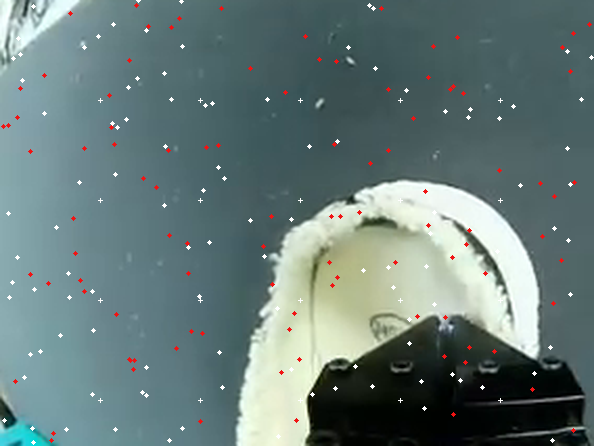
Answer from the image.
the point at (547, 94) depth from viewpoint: 11.7 cm
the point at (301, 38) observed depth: 15.9 cm
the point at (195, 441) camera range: 23.1 cm
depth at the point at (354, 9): 14.6 cm
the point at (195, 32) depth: 18.8 cm
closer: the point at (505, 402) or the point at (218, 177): the point at (505, 402)
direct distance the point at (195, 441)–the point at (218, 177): 15.2 cm
